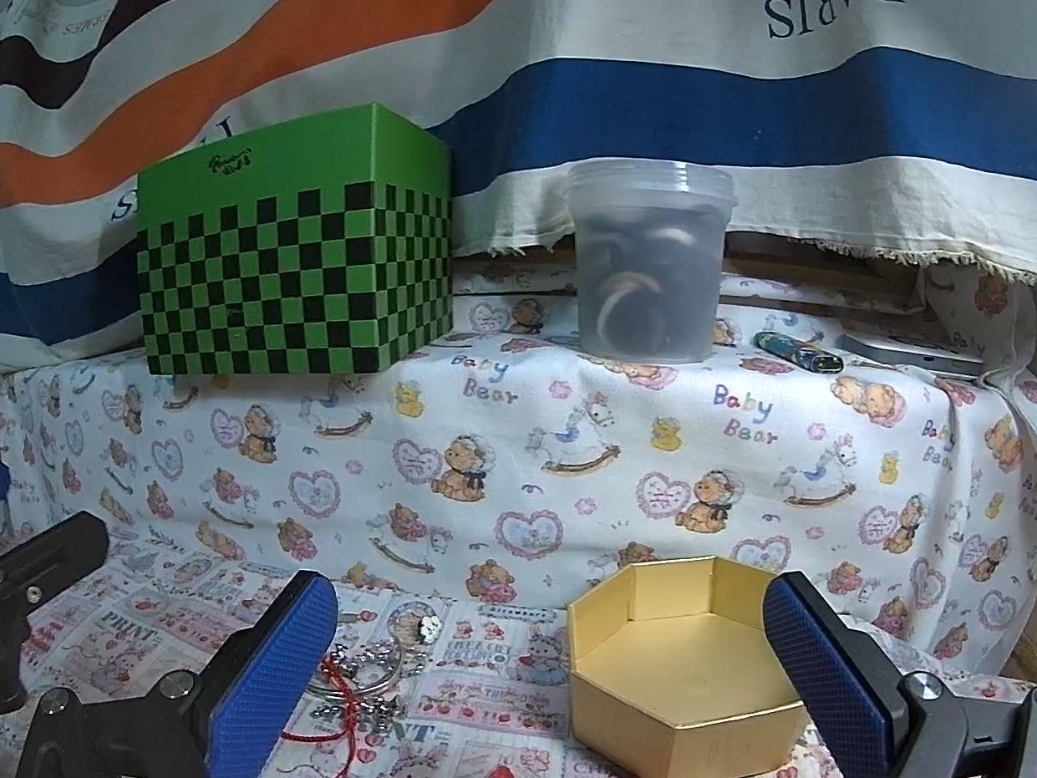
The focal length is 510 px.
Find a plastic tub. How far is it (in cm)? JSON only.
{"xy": [651, 223], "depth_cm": 23.3}
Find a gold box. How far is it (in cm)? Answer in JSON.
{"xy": [683, 694], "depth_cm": 21.1}
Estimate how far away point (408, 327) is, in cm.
26.8
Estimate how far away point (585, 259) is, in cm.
26.0
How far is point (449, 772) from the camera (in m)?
0.169
